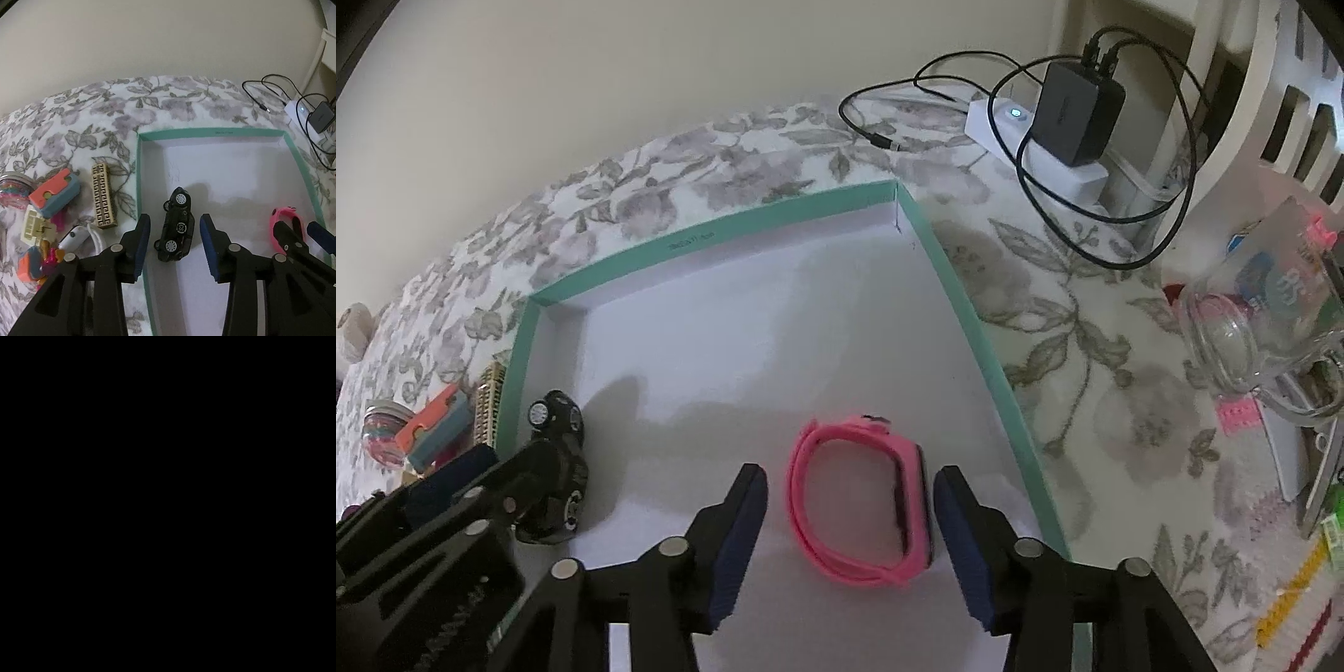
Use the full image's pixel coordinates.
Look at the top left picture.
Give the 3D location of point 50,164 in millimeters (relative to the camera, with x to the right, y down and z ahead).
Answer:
(-196, -9, 211)

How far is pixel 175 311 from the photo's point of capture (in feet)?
0.371

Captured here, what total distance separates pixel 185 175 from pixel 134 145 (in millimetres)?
85

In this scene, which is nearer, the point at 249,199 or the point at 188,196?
the point at 188,196

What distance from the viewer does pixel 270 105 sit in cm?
29.5

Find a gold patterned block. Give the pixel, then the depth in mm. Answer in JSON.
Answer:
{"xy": [103, 196], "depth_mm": 169}

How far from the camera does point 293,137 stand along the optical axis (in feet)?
0.798

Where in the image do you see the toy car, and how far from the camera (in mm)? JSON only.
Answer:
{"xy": [176, 225], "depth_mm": 135}

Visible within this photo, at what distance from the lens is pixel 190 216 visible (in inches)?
5.66

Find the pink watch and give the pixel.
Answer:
(273,228)

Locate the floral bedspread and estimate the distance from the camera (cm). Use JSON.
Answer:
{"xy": [97, 114], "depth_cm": 26.6}

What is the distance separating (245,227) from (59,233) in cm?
23.2

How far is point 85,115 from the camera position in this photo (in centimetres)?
26.6

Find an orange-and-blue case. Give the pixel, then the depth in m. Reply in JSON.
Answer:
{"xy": [56, 192], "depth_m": 0.152}

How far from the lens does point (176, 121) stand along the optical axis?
0.248 meters

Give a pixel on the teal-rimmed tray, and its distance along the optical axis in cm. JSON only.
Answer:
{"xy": [210, 132], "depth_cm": 20.6}

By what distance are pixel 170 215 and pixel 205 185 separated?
0.221 ft

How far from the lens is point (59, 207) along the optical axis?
0.490 ft

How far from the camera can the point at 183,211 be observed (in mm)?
142

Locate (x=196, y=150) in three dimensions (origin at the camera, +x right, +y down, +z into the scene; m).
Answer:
(0.039, -0.025, 0.215)

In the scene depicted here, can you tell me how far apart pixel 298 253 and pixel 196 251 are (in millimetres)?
103

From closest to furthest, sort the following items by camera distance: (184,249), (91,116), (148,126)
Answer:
(184,249), (148,126), (91,116)

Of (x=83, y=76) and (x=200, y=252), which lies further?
(x=83, y=76)
